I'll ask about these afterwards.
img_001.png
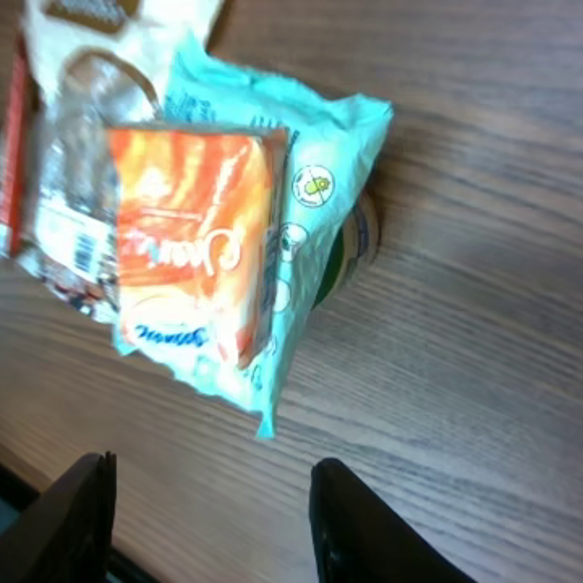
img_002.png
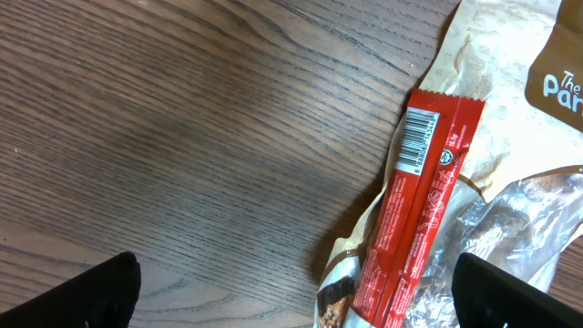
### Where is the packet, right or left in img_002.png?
Right

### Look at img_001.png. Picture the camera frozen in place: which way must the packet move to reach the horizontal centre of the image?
Right

